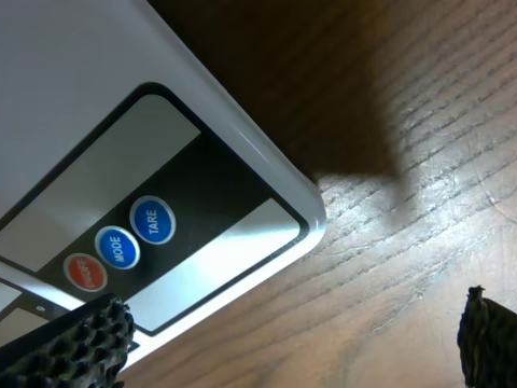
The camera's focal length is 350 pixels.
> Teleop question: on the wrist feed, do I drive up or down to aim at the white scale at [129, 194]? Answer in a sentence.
In the camera picture, the vertical way to aim at the white scale is up.
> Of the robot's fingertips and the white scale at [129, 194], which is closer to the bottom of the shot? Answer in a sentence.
The robot's fingertips are nearer the bottom of the shot than the white scale at [129, 194].
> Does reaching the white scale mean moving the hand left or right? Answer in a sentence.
To grasp the white scale, the jaws have to slide left.
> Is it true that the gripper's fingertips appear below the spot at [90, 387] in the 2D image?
No.
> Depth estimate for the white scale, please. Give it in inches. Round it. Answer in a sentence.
The range from the camera to the white scale is 3 in.
